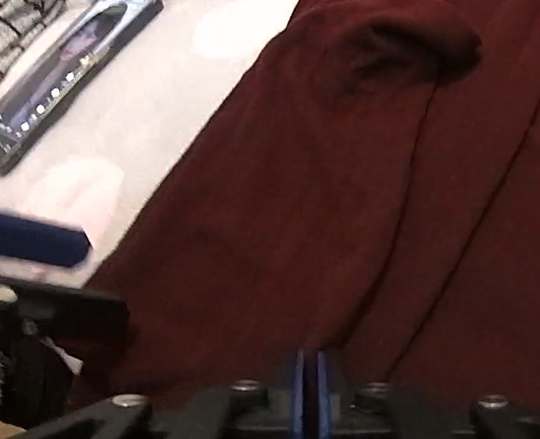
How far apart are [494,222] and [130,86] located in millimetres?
215

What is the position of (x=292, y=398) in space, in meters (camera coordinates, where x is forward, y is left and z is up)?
(0.106, -0.004, -0.036)

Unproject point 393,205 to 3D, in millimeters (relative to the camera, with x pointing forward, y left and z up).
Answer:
(190, -44, 5)

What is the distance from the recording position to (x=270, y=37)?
28.1 cm

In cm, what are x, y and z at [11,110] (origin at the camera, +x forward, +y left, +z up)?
(32.2, 17.1, 7.2)

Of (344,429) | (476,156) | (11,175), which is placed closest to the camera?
(344,429)

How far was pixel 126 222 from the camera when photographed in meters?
0.24

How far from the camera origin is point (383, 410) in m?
0.10

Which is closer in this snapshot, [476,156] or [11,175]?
[476,156]

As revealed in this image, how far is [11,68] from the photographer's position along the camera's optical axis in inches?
14.61

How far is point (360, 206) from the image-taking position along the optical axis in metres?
0.20

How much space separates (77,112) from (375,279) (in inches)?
8.33

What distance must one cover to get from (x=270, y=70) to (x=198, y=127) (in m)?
0.04

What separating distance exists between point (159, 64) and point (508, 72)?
0.627ft

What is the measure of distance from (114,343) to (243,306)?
5.5 cm

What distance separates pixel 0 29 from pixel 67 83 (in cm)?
13.2

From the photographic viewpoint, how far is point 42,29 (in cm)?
38.3

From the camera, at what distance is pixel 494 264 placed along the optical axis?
0.561 feet

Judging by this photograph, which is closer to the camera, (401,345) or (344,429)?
(344,429)

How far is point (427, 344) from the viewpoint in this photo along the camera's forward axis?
16.5cm

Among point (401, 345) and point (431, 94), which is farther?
point (431, 94)

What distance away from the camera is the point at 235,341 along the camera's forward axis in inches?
7.29

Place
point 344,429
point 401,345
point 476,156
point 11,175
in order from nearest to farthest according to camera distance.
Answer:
point 344,429 < point 401,345 < point 476,156 < point 11,175
